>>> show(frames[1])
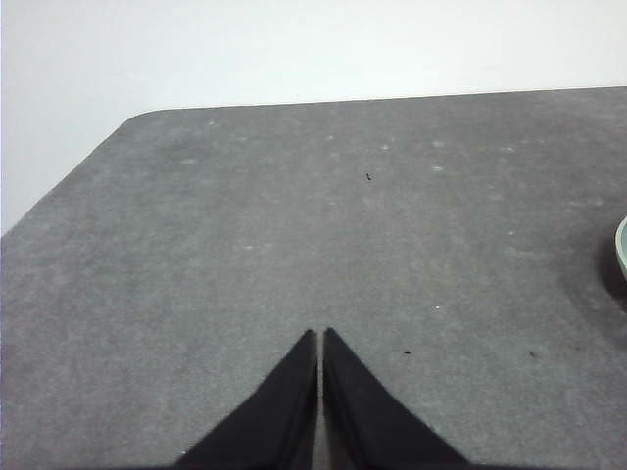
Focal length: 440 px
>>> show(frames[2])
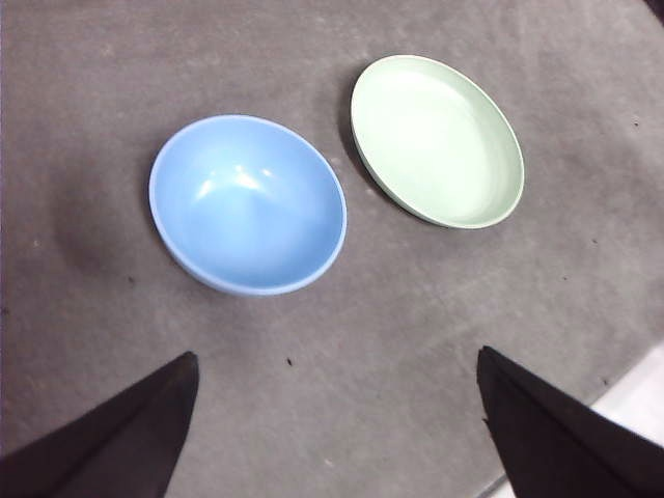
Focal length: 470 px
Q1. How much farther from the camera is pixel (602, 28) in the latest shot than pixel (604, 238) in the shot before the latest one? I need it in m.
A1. 0.401

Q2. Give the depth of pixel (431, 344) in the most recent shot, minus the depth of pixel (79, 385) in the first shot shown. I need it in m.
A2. 0.143

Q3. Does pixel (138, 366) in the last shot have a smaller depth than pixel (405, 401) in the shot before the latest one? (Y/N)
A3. N

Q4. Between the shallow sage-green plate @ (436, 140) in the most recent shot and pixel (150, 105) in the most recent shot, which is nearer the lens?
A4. pixel (150, 105) in the most recent shot

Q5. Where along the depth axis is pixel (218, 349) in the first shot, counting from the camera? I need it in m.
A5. 0.278

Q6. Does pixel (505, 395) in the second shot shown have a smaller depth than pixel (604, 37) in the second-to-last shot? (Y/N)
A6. Y

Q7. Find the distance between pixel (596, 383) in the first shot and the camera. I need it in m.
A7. 0.245

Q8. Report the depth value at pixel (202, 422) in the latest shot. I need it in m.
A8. 0.309

